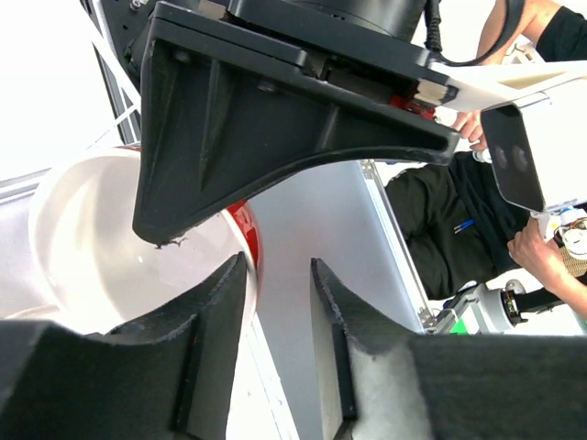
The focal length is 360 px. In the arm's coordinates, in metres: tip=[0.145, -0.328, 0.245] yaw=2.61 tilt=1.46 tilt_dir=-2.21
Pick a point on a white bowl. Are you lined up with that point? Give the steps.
White bowl: at (108, 277)
Going straight down, the gripper lands at: (256, 274)
Error right in the picture ~ -0.042 m
Error up in the picture ~ 0.006 m
Picture right, in the arm's axes = (cos(yaw), sin(yaw)) = (cos(2.61), sin(2.61)) = (-0.862, 0.507)
Picture up, in the arm's axes = (-sin(yaw), cos(yaw)) = (-0.507, -0.862)
Move = error right * picture right + error up * picture up = -0.042 * (-0.862, 0.507) + 0.006 * (-0.507, -0.862) = (0.033, -0.026) m
New position = tip + move = (0.145, -0.328) + (0.033, -0.026) = (0.178, -0.354) m
Distance to move = sqrt(0.033**2 + (-0.026)**2) = 0.042 m
Lined up (within 0.02 m)? 0.042 >= 0.02, so no
